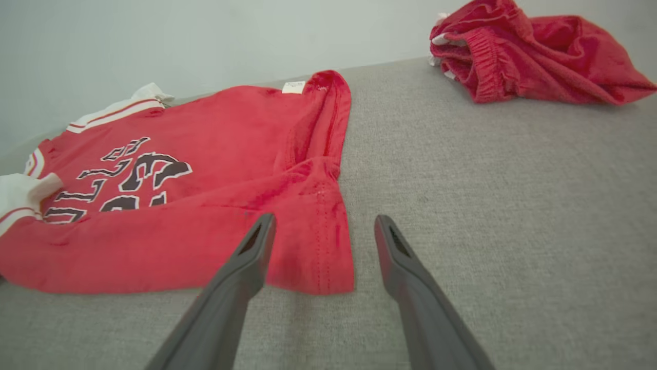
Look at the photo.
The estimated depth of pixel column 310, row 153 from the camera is 215 mm.
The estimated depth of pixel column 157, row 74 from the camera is 664 mm.
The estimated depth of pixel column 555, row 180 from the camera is 161 mm.
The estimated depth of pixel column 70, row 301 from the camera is 167 mm.
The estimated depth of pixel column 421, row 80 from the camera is 289 mm.
